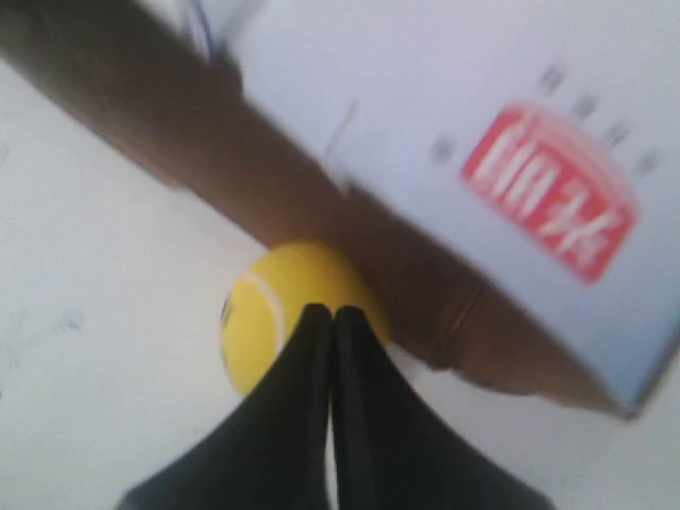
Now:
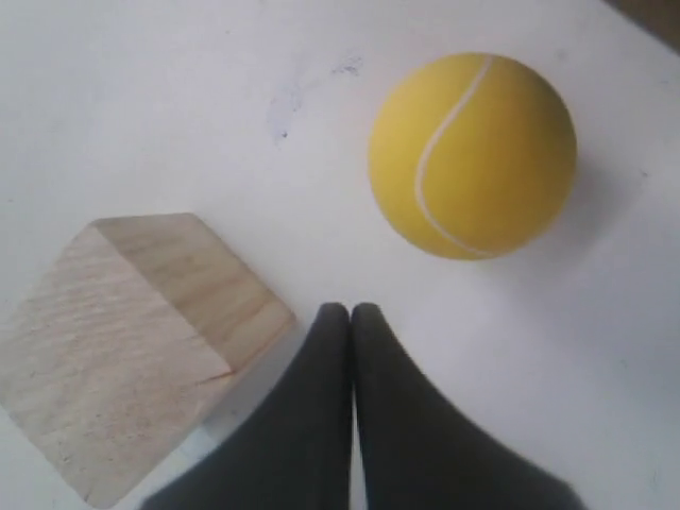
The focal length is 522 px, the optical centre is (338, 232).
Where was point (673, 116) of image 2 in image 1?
hidden
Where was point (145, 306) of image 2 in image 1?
out of view
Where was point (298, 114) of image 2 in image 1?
[18, 368]
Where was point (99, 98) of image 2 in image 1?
out of view
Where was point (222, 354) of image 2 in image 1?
out of view
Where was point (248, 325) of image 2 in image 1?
out of view
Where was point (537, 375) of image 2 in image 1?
out of view
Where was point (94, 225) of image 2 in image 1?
out of view
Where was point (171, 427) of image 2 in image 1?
out of view
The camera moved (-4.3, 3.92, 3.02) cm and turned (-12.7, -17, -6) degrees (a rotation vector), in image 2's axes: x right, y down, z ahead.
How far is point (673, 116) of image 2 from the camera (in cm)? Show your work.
Match in image 1: hidden, so can't triangulate
Estimated depth: about 18.1 cm
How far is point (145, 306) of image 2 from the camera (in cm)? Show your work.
Match in image 1: out of view, so can't triangulate
Estimated depth: about 14.3 cm
